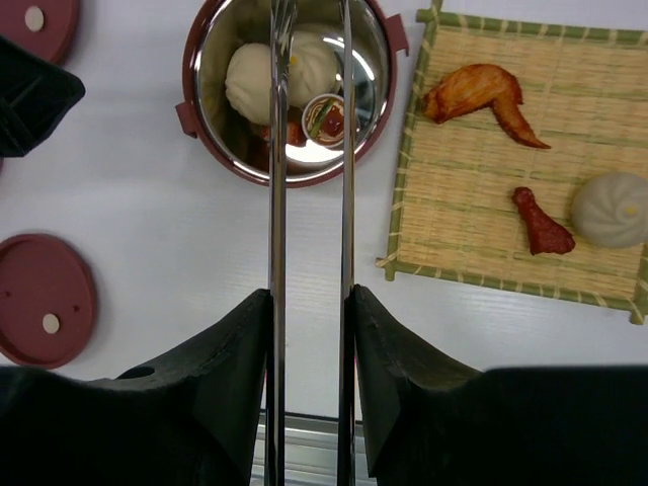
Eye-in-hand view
Nudging the red lid located at (42, 25) sideways with fingers on its left side in the camera's view: toward the gripper or away from the gripper?
=> toward the gripper
If objects in the photo were listed from top to bottom, which of the dark-red round lid located at (48, 294) or the red lid located at (42, 25) would come earlier?
=> the red lid
